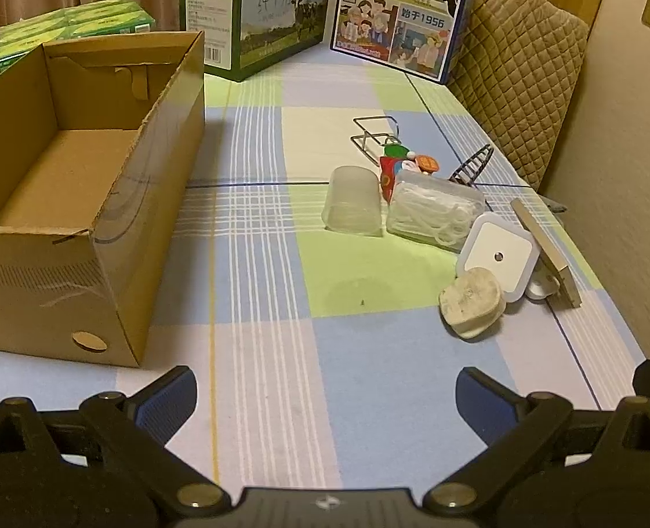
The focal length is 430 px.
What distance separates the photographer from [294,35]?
67.9 cm

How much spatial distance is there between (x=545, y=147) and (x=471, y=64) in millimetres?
315

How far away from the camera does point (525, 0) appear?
2.284ft

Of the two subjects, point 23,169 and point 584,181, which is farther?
point 584,181

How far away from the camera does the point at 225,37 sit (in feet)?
1.850

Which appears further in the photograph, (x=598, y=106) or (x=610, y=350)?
(x=598, y=106)

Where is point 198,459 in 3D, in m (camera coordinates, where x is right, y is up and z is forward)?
(-0.079, -0.122, 0.243)

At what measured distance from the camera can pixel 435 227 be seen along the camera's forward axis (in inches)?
15.46

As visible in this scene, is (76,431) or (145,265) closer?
(76,431)

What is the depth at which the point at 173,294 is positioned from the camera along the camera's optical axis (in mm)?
331

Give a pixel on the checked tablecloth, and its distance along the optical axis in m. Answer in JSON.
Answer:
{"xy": [275, 361], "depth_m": 0.300}

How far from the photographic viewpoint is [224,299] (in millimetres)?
334

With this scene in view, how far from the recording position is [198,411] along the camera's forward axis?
0.874 feet

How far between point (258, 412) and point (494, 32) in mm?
825

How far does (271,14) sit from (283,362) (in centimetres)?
54.4

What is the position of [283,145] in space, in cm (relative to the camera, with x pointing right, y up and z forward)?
(-4.9, 14.1, 49.8)

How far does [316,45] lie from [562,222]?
0.772m

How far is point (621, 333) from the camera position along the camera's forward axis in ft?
1.148
